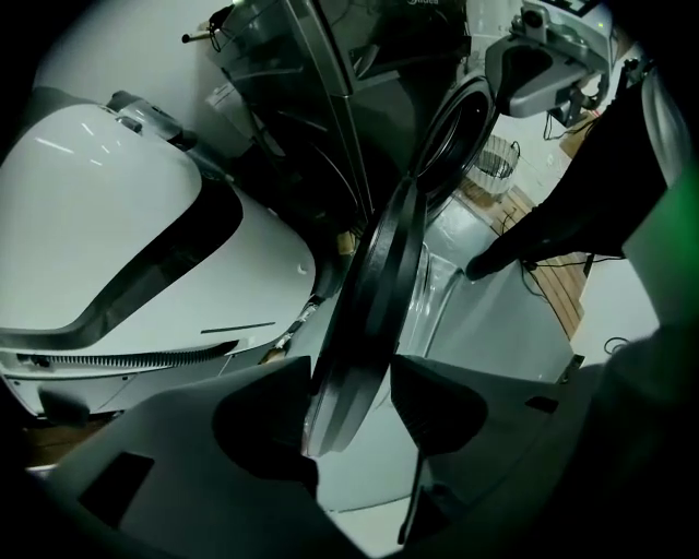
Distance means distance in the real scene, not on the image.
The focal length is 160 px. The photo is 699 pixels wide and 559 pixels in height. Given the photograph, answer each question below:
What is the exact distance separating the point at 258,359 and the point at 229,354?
23.9cm

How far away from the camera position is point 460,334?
2.294 ft

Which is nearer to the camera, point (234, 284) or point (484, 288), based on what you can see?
point (234, 284)

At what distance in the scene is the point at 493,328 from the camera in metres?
0.661

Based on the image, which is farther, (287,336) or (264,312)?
(287,336)

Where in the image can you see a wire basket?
(497,164)

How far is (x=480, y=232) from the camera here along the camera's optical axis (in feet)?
2.440

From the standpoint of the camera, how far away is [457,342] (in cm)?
70.0

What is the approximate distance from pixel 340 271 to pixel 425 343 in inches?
21.66

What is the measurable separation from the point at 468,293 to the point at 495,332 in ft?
0.858

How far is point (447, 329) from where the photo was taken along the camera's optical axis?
717mm

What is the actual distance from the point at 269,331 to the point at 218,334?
7.80 inches

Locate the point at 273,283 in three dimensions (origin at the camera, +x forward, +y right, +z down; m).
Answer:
(0.418, -0.205, 0.014)

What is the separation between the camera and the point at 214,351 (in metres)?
0.336

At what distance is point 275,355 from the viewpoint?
2.572 ft

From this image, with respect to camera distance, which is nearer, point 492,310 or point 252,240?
point 252,240

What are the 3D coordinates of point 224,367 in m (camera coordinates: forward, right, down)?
(0.418, -0.405, 0.288)

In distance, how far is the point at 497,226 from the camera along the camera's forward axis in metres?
0.722
